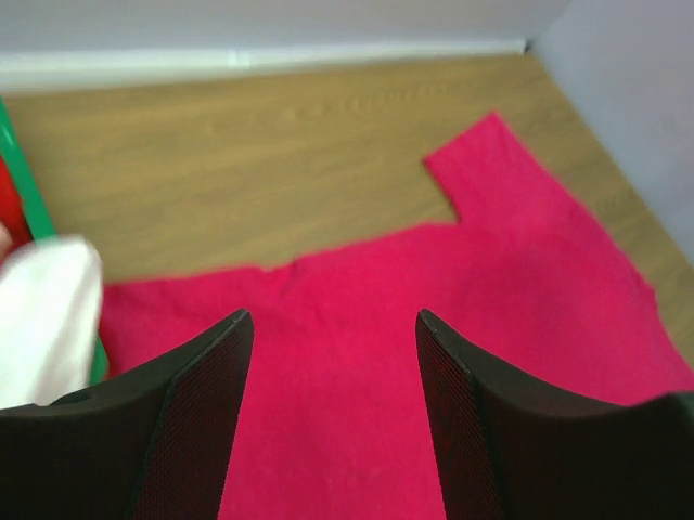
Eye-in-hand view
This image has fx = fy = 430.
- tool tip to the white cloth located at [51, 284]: 160mm
